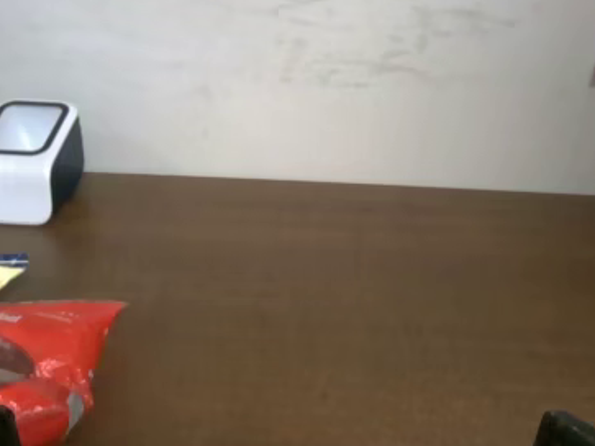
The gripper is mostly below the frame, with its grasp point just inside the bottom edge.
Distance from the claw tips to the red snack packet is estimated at 25.3 cm.
